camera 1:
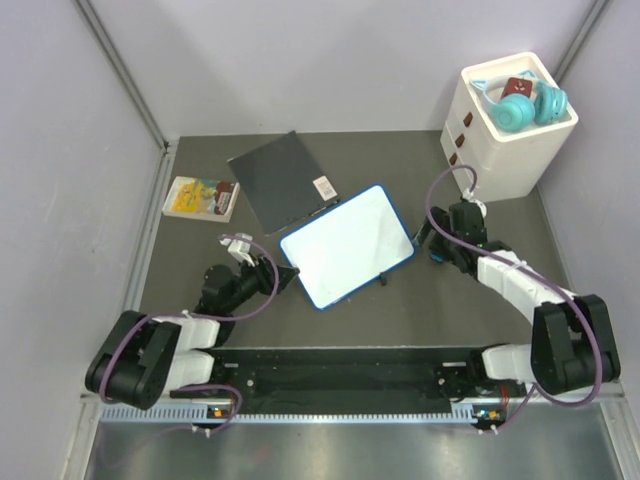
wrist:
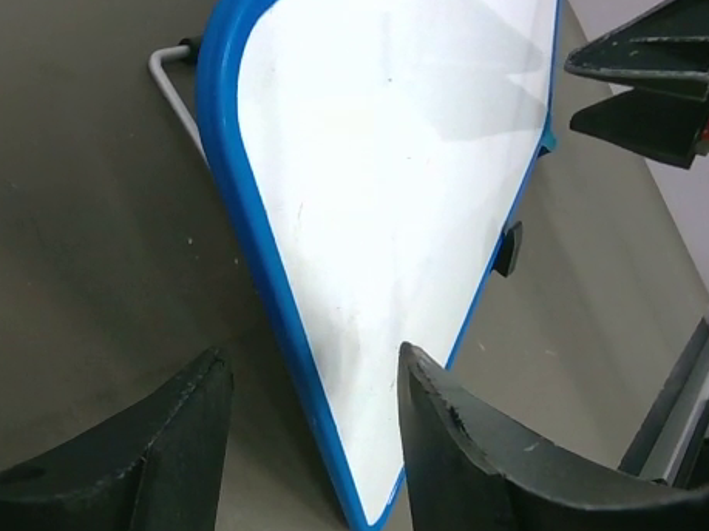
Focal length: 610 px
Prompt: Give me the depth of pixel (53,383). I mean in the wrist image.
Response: Somewhere near 173mm.

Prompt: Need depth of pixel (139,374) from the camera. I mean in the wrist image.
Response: Depth: 194mm.

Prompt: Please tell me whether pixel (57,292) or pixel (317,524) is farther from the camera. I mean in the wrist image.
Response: Pixel (317,524) is more distant.

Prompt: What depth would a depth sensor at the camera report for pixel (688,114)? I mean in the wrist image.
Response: 430mm, roughly.

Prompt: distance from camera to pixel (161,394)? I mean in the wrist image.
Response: About 107mm from the camera.

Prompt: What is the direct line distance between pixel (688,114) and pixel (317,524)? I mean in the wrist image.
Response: ~375mm

